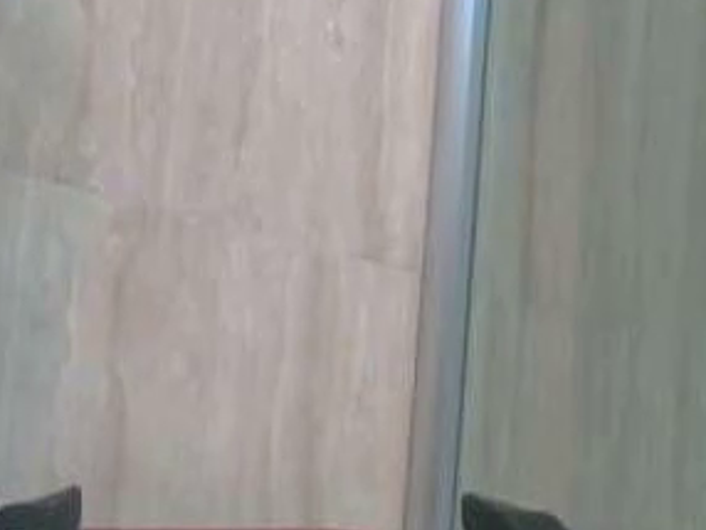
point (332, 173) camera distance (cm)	81
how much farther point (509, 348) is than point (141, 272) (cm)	18
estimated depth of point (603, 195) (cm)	79
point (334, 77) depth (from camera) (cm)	81
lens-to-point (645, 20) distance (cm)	78
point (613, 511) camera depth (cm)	75
